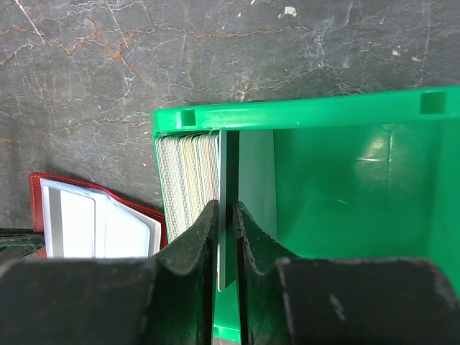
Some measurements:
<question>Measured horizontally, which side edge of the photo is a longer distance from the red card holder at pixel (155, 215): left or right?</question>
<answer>right</answer>
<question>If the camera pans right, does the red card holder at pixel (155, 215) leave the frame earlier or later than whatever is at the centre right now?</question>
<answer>earlier</answer>
